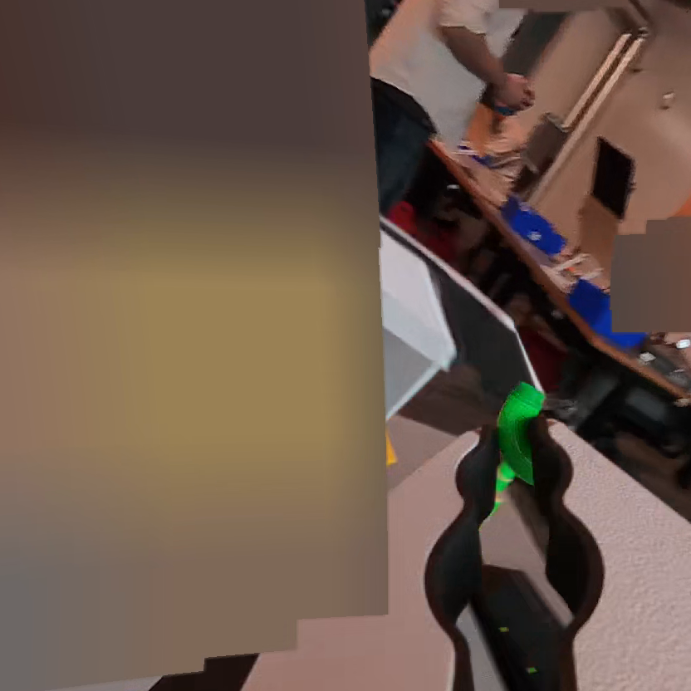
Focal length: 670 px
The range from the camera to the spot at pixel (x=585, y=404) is 283 cm.
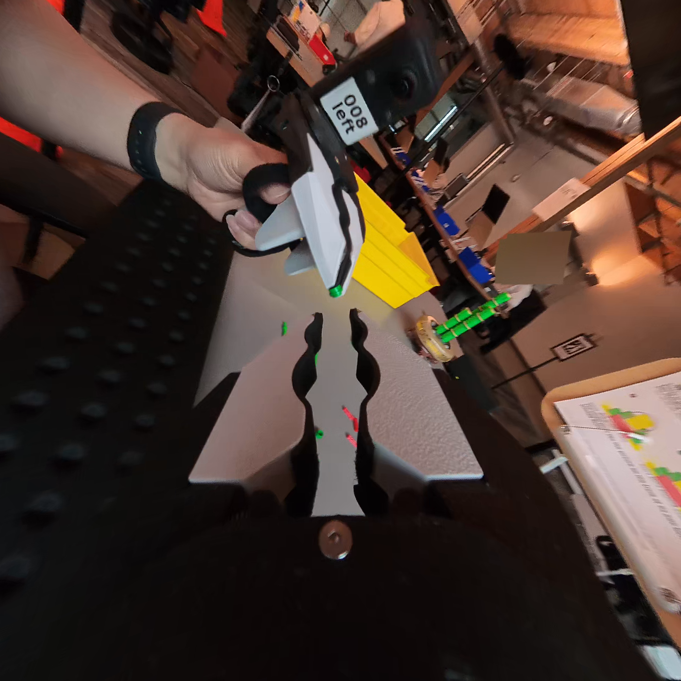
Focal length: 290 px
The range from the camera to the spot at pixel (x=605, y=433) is 42 cm.
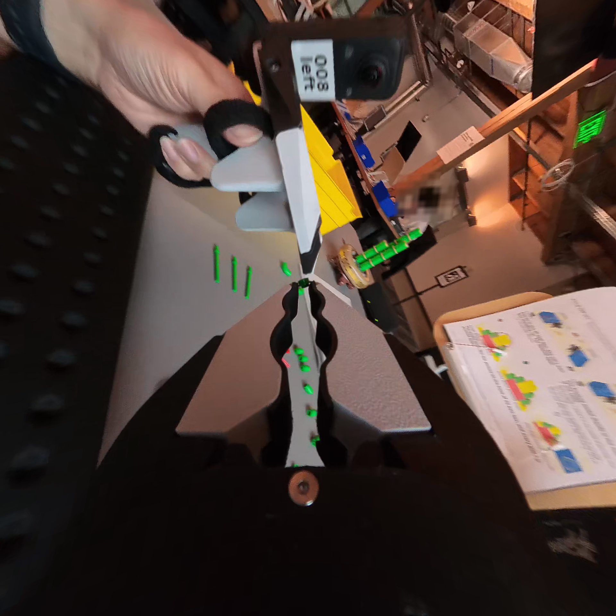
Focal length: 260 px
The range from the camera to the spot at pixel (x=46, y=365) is 12 cm.
